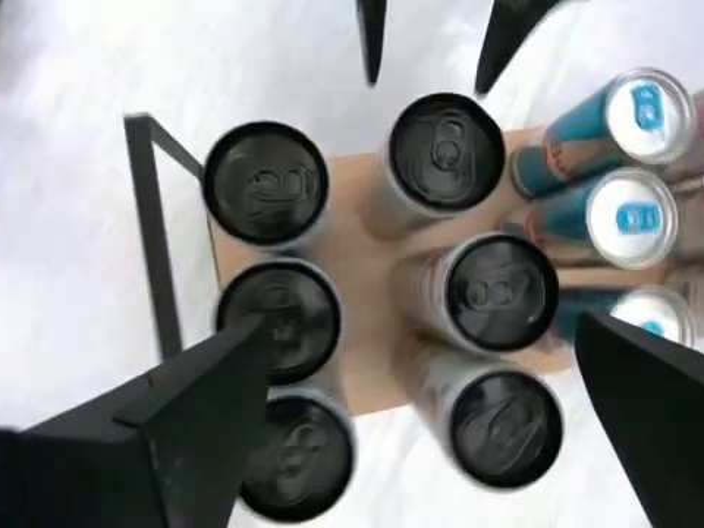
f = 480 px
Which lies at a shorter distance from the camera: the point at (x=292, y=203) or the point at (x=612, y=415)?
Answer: the point at (x=612, y=415)
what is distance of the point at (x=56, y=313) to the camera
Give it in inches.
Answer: approx. 15.5 in
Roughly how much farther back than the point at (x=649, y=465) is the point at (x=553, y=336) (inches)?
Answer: approx. 8.8 in
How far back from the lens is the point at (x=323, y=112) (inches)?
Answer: approx. 16.3 in
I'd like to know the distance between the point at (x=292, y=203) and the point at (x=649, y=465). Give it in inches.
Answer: approx. 6.4 in
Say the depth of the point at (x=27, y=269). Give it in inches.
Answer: approx. 15.5 in
